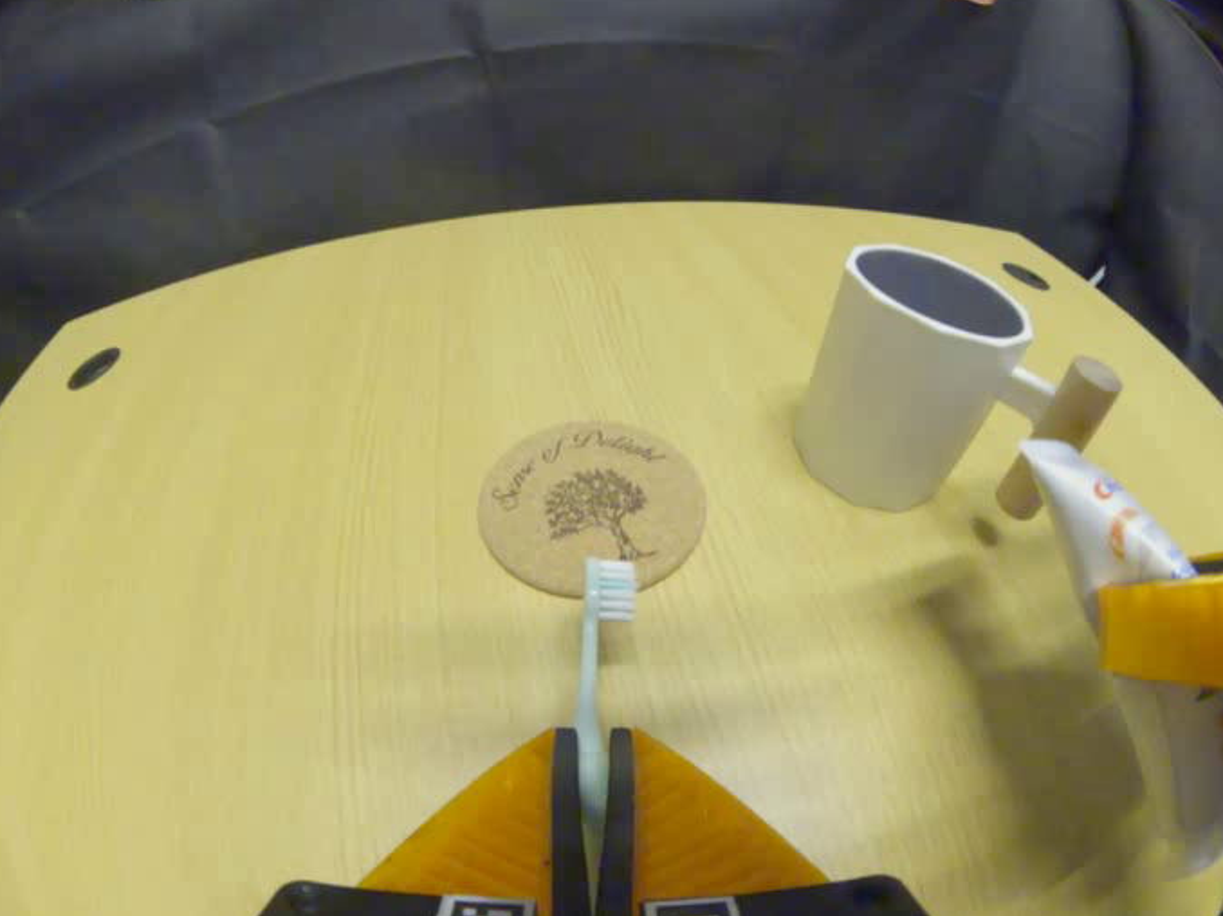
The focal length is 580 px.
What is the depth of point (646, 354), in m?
0.33
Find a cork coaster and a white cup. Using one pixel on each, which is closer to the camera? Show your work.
Cork coaster: pixel (588, 494), depth ≈ 25.3 cm
White cup: pixel (919, 368), depth ≈ 19.1 cm
Compare the depths: 19.1 < 25.3
Closer to the camera: white cup
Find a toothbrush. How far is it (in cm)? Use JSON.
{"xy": [614, 585], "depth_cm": 18.2}
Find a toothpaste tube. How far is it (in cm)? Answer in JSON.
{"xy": [1077, 494], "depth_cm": 12.3}
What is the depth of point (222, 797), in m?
0.16
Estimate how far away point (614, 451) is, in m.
0.27
